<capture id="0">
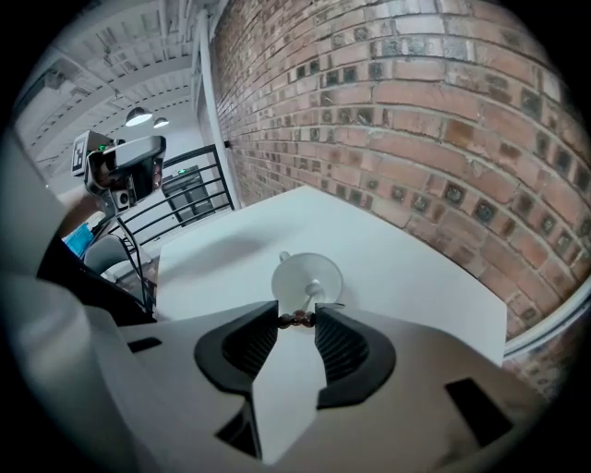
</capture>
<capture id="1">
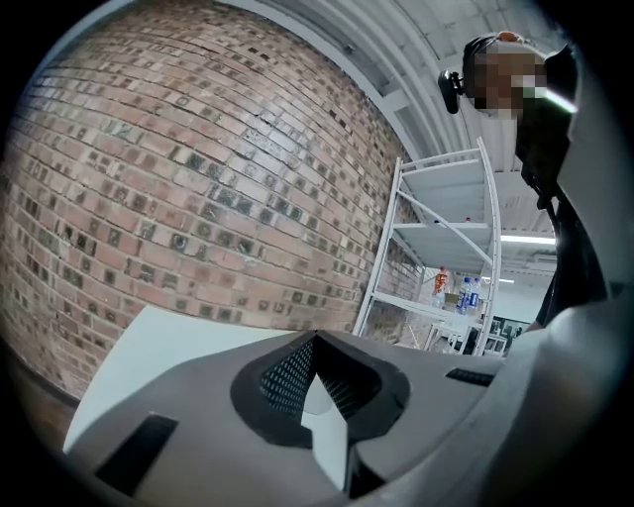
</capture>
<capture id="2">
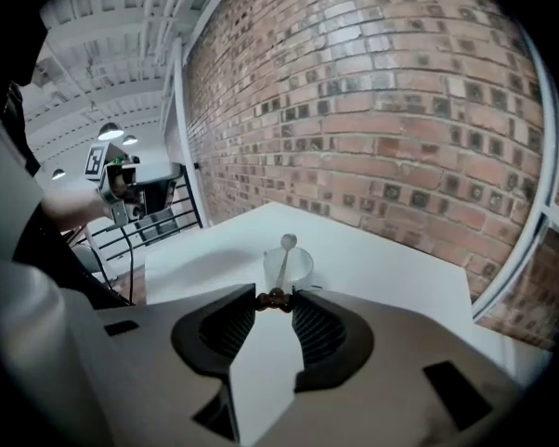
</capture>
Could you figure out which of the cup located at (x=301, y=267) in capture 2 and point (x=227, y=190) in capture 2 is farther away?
point (x=227, y=190) in capture 2
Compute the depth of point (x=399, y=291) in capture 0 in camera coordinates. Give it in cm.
~21.2 centimeters
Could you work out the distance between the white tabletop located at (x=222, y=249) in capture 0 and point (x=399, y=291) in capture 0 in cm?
~41.1 centimeters
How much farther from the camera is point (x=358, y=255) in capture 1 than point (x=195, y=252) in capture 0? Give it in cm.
47.0 centimeters
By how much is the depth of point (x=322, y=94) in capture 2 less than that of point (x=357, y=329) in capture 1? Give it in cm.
44.7 centimeters
